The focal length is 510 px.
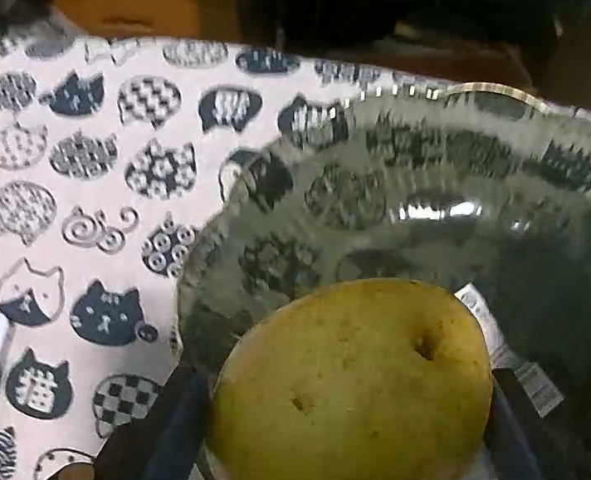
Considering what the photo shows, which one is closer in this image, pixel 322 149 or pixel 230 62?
pixel 322 149

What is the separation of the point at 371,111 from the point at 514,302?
13.2 centimetres

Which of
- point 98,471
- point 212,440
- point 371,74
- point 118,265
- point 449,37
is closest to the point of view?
point 98,471

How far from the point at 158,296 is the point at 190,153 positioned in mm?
84

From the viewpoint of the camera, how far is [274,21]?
76.6 cm

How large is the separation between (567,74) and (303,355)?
59.6 centimetres

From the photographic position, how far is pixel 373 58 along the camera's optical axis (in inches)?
27.80

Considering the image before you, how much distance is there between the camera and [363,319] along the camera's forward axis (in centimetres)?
9.9

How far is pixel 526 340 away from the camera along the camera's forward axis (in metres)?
0.226

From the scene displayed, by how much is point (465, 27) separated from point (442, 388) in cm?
72.6

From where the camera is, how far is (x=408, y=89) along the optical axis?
292mm

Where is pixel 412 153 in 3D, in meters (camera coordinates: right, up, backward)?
(0.065, 0.049, -0.277)

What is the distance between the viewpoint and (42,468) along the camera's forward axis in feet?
0.660

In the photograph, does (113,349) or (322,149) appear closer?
(113,349)

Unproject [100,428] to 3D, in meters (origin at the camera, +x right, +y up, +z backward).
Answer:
(-0.093, -0.087, -0.215)

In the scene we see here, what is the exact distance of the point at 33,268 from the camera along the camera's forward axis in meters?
0.253

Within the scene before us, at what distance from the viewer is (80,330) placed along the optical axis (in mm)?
239

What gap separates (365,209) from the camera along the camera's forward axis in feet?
0.880

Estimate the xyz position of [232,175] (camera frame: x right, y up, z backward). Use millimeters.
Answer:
(-35, 35, -277)

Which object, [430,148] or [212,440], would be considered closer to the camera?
[212,440]

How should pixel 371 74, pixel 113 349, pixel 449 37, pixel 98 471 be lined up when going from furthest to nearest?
pixel 449 37
pixel 371 74
pixel 113 349
pixel 98 471

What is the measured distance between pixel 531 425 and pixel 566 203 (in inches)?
8.35

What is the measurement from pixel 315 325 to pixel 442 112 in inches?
8.69
